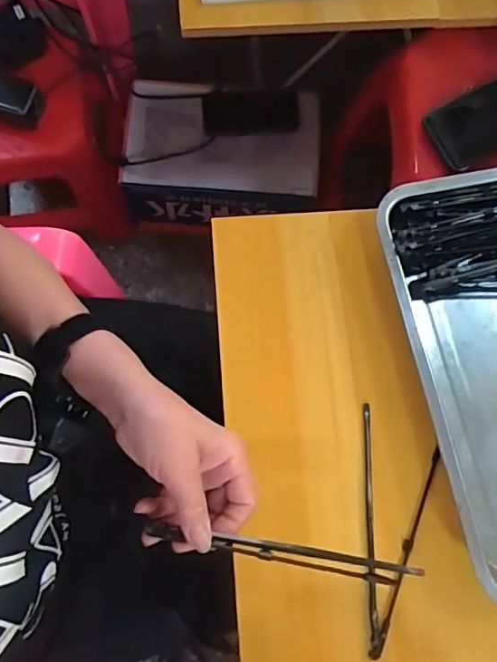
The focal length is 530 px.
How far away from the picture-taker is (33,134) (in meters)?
0.773

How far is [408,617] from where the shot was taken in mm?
428

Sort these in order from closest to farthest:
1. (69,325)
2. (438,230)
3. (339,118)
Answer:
(69,325)
(438,230)
(339,118)

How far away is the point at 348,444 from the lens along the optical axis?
45.8 centimetres

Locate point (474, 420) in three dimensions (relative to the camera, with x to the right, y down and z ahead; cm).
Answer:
(19.9, 7.8, 47.6)

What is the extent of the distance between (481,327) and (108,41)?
74.4 centimetres

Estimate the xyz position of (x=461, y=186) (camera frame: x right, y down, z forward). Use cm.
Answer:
(18.9, -12.9, 46.6)

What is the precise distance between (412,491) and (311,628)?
13.2 centimetres

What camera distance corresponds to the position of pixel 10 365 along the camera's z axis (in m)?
0.335

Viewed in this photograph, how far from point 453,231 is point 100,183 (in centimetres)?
59.2

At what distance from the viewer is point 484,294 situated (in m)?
0.481

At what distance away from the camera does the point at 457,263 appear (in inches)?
18.11

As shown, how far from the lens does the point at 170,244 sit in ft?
3.394

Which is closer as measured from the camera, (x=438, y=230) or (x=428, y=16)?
(x=438, y=230)

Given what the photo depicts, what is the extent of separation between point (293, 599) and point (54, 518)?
20.0 cm

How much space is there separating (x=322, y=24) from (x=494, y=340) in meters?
0.390

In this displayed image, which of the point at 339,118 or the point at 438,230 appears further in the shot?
the point at 339,118

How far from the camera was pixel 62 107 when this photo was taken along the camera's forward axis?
789mm

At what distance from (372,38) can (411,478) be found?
0.628m

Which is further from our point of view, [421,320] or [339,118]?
[339,118]

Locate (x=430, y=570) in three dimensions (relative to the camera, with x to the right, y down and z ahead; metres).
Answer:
(0.144, 0.189, 0.436)

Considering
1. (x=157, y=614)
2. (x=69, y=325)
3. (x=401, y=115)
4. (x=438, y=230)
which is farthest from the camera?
(x=401, y=115)

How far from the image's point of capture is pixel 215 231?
0.478 metres
